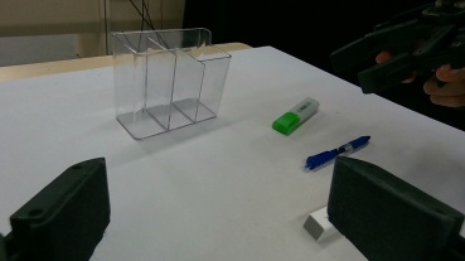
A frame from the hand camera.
(1) For the longest reach from an image edge to the pen located at (316, 160), should the arm enter from the left or right edge?
Solution: left
(2) Counting pixel columns from the left edge, does the white eraser located at (319, 227) come before the middle column?
Solution: no
(3) Would the white eraser located at (319, 227) be in the half of this photo touching the neighbouring image if the neighbour went on the right?
Solution: yes
